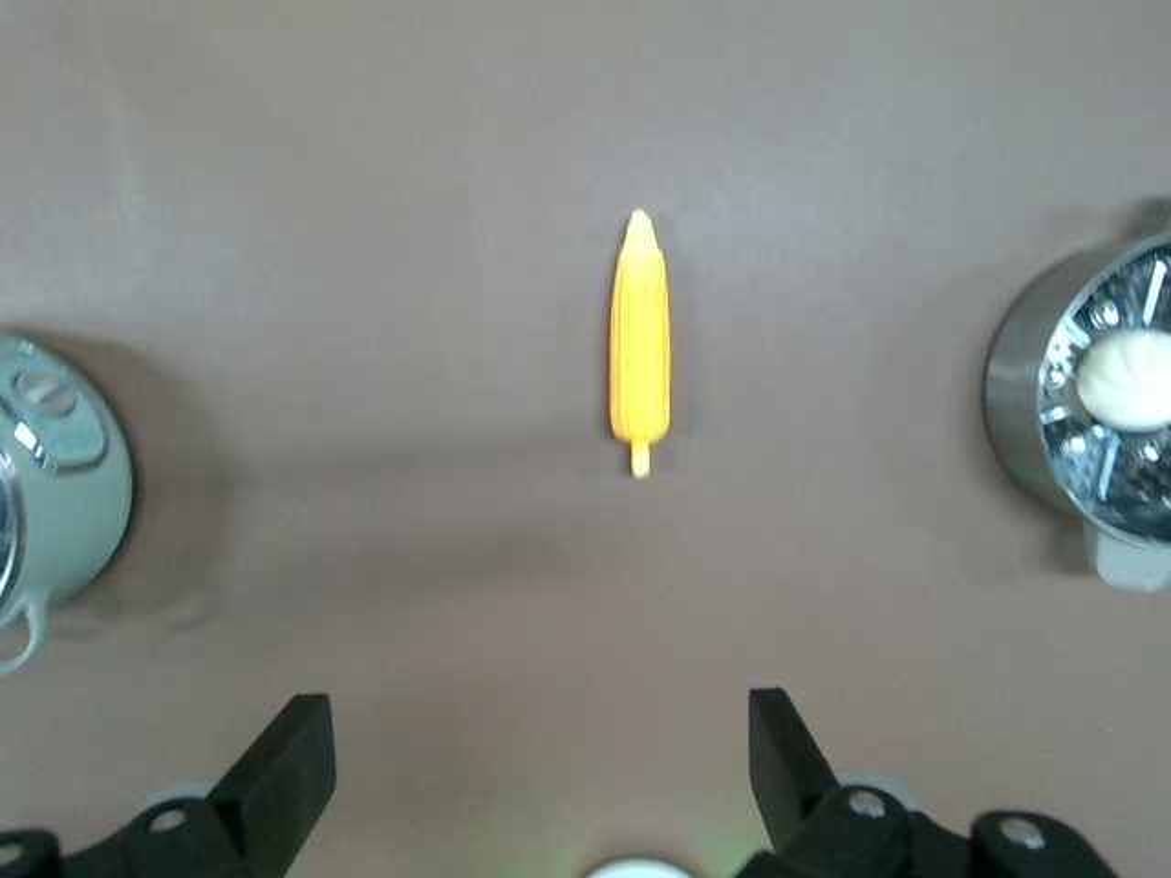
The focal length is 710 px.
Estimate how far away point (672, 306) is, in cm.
58.9
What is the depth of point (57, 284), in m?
0.60
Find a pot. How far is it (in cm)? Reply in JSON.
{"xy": [74, 496], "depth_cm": 54.3}
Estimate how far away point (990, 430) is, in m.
0.59
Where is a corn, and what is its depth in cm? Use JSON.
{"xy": [639, 346], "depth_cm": 55.2}
